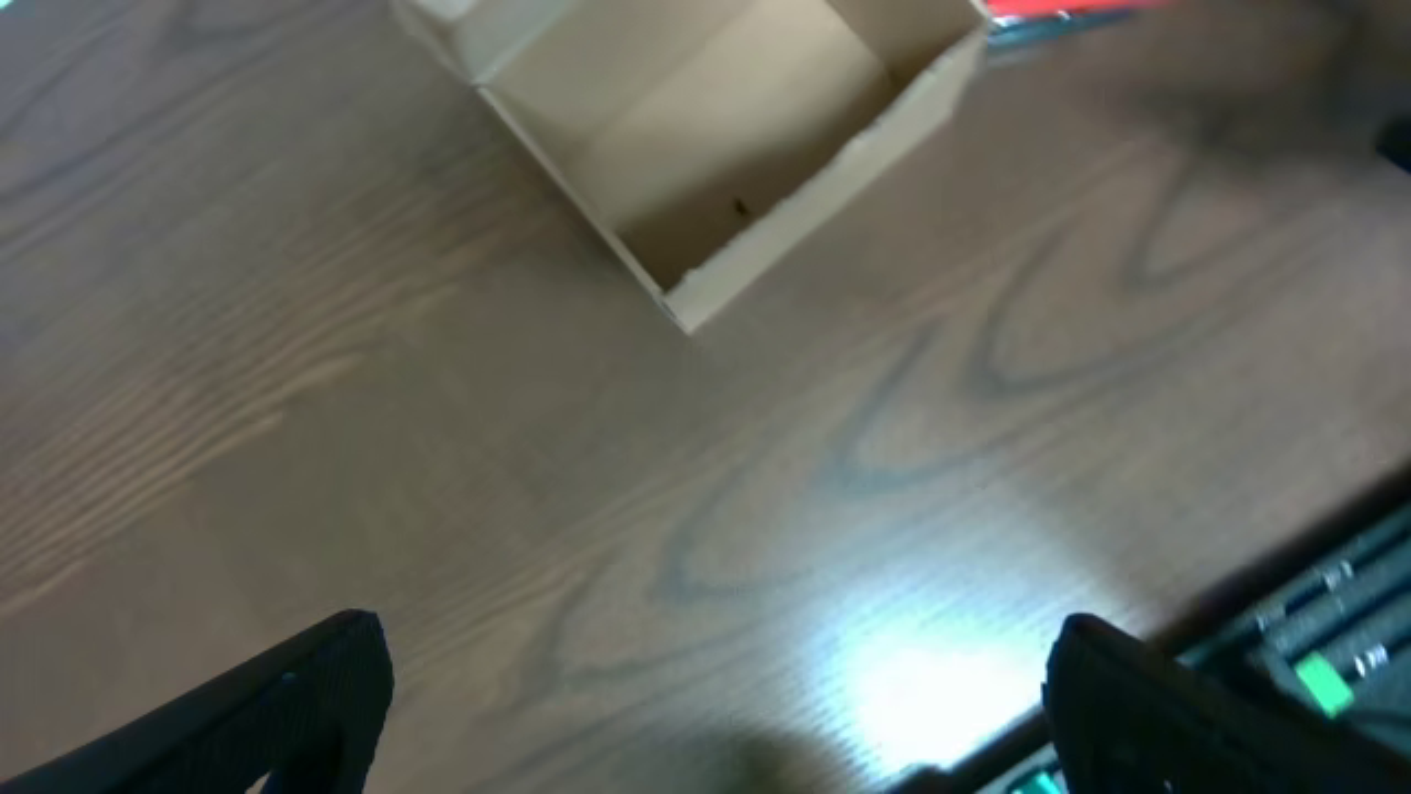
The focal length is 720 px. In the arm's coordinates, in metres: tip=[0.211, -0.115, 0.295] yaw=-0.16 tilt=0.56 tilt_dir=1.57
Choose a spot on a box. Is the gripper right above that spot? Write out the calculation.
Box: at (713, 113)
Going straight down, the gripper lands at: (761, 512)
Error right in the image ~ -0.028 m
Error up in the image ~ 0.230 m
Image right, in the arm's axes = (cos(yaw), sin(yaw)) = (cos(-0.16), sin(-0.16)) = (0.987, -0.159)
Image up, in the arm's axes = (-sin(yaw), cos(yaw)) = (0.159, 0.987)
Move = error right * image right + error up * image up = -0.028 * (0.987, -0.159) + 0.230 * (0.159, 0.987) = (0.009, 0.231) m
Goal = tip + move = (0.211, -0.115) + (0.009, 0.231) = (0.220, 0.116) m
Distance to move = sqrt(0.009**2 + 0.231**2) = 0.231 m
Lined up (within 0.02 m)? 0.231 >= 0.02, so no
